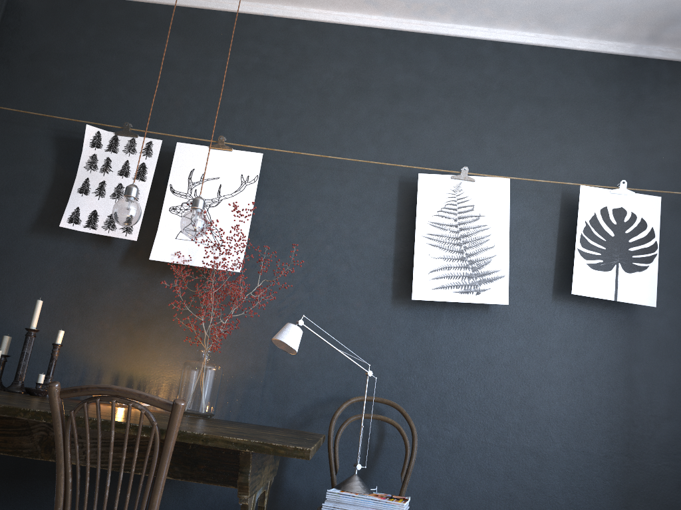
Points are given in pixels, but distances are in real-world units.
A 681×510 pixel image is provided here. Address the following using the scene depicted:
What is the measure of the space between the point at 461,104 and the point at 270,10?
3.95 feet

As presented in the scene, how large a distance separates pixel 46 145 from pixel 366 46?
183 cm

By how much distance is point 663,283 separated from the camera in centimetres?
295

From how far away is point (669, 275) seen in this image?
9.73ft

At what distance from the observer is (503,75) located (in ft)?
10.7

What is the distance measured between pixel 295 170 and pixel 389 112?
1.98 ft

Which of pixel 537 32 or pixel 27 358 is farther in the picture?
pixel 537 32

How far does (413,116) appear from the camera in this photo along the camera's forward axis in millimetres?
3193

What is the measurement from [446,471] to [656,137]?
2072 millimetres

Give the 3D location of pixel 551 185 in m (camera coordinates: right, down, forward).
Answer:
(1.11, -0.41, 3.09)

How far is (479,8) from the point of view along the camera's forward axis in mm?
3140

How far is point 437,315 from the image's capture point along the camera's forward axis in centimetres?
293

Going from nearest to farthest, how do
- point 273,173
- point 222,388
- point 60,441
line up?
point 60,441 → point 222,388 → point 273,173

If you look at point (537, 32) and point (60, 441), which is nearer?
point (60, 441)

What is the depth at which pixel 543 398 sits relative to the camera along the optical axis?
9.27 ft

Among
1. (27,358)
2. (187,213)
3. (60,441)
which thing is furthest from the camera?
(27,358)

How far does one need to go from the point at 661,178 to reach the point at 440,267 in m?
1.29

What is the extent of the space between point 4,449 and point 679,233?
122 inches

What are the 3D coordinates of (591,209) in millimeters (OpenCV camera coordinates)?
(1251, -274, 2938)

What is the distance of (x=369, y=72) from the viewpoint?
326 cm

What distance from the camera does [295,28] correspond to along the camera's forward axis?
3335 millimetres

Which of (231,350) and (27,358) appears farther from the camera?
(231,350)

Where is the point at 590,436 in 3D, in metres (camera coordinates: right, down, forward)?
(1.18, 0.81, 2.78)
